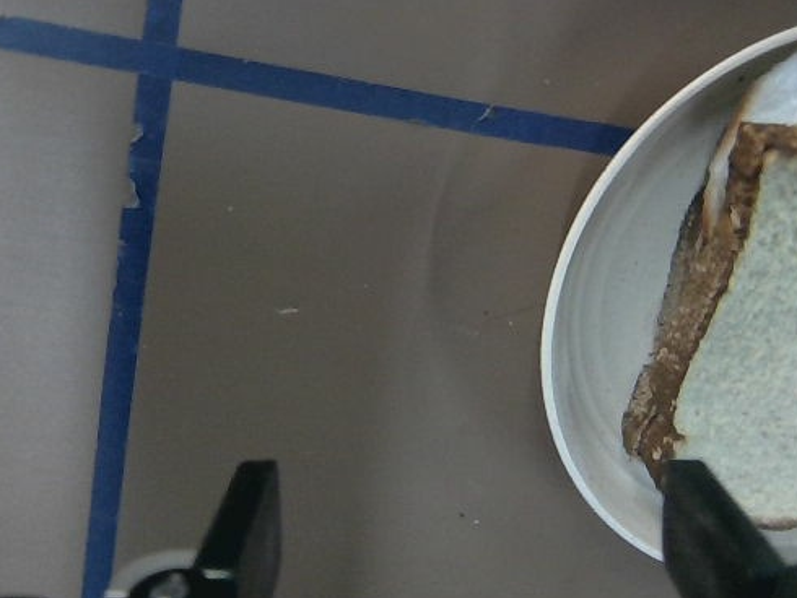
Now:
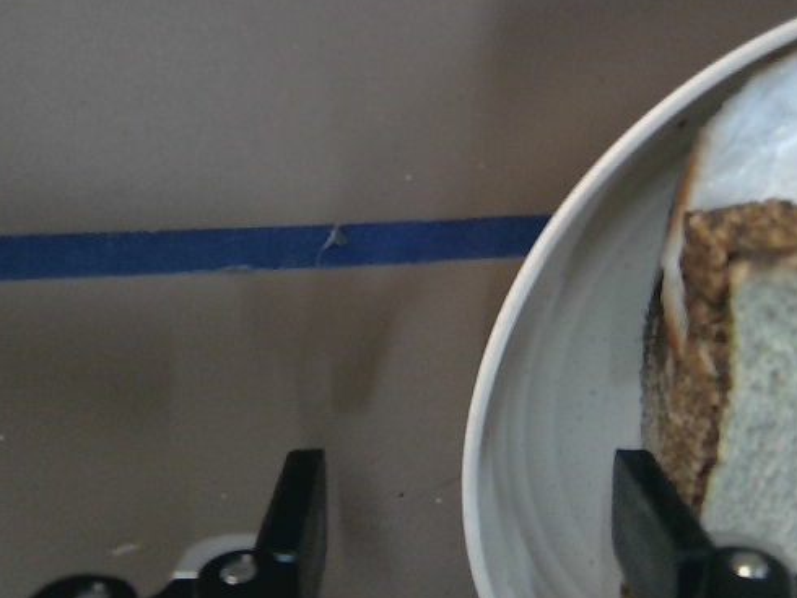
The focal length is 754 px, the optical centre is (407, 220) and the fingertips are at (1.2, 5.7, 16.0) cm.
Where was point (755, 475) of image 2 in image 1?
[747, 309]
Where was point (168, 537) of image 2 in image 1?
[321, 305]
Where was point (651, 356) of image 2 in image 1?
[683, 242]
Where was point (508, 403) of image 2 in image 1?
[580, 256]
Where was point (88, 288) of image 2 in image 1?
[316, 114]
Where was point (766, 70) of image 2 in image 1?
out of view
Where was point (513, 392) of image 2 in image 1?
[585, 249]
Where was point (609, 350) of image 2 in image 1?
[654, 234]
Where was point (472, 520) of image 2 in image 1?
[548, 334]
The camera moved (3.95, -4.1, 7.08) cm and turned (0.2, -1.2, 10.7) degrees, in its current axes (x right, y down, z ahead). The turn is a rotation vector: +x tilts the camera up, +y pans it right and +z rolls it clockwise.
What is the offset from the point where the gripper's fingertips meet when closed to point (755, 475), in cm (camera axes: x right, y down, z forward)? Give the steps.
In image 1: (747, 309)
Lens distortion: small
Corrected for the turn = (747, 309) rotated by (-0.2, 1.2, -10.7) degrees = (777, 246)
Shift in y = 246 - 475 = -229 px
Pixels from centre = 246 - 220 = 26 px
Depth = (focal length * move down - pixels from centre * move ahead) / shift = (754 * (-4.1) - 26 * 7.08) / (-229) = (-3091.4 - 184.08) / (-229) = -3275.48 / (-229) = 14.3 cm
Right of the camera = (x - centre x) * depth / focal length = (755 - 407) * 14.3 / 754 = 6.6 cm
Down from the camera = (y - centre y) * depth / focal length = (475 - 220) * 14.3 / 754 = 4.8 cm
From the fingertips = (right, down, depth) - fingertips = (6.6, 4.8, 14.3) - (1.2, 5.7, 16.0) = (5.4, -0.9, -1.7) cm
Would the fingertips close on that exact spot? no
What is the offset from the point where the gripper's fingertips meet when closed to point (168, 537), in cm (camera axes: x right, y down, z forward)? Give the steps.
In image 1: (321, 305)
Lens distortion: small
Corrected for the turn = (321, 305) rotated by (-0.2, 1.2, -10.7) degrees = (354, 320)
Shift in y = 320 - 537 = -217 px
Pixels from centre = 320 - 220 = 100 px
Depth = (focal length * move down - pixels from centre * move ahead) / shift = (754 * (-4.1) - 100 * 7.08) / (-217) = (-3091.4 - 708) / (-217) = -3799.4 / (-217) = 17.5 cm
Right of the camera = (x - centre x) * depth / focal length = (168 - 407) * 17.5 / 754 = -5.5 cm
Down from the camera = (y - centre y) * depth / focal length = (537 - 220) * 17.5 / 754 = 7.4 cm
From the fingertips = (right, down, depth) - fingertips = (-5.5, 7.4, 17.5) - (1.2, 5.7, 16.0) = (-6.7, 1.7, 1.5) cm
Would the fingertips close on that exact spot? no
